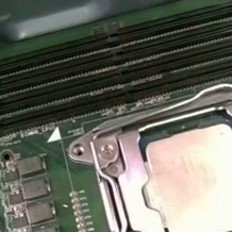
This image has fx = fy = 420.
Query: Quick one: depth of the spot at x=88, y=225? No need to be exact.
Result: 177 mm from the camera.
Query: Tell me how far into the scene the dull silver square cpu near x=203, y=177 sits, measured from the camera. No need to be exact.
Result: Depth: 175 mm.
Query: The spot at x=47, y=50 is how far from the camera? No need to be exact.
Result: I'd say 202 mm.
